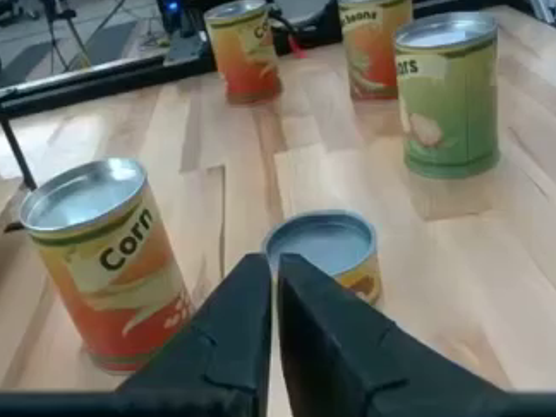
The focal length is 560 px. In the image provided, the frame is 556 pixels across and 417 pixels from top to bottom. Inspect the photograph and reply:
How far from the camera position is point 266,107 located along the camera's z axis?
0.583 m

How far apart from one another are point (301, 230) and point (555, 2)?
491mm

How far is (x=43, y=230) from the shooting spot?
25.0 cm

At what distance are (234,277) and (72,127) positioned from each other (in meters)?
0.623

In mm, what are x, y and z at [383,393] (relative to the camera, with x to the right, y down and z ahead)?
(11, 19, 60)

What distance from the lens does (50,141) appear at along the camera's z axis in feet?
2.069

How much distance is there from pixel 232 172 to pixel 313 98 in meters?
0.149

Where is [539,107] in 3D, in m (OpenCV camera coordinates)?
(0.210, -0.083, 0.467)

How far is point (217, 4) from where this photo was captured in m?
0.697

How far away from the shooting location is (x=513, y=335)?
28.0cm

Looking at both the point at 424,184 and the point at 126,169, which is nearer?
the point at 126,169

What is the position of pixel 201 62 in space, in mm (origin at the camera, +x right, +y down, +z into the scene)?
(-103, -195, 727)

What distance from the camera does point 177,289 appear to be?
300 millimetres

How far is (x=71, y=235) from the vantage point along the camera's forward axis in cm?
25.1

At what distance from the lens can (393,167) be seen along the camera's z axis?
432mm

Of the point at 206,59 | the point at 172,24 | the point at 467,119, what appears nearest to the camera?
the point at 467,119

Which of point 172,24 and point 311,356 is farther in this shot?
point 172,24

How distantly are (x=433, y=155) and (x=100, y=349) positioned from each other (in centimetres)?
25.7

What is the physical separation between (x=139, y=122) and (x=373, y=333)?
58.3 cm

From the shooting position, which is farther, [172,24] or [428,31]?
[172,24]

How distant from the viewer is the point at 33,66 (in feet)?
14.840

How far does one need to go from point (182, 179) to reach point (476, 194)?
9.35 inches

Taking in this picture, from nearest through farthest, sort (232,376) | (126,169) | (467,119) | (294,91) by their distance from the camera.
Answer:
(232,376)
(126,169)
(467,119)
(294,91)
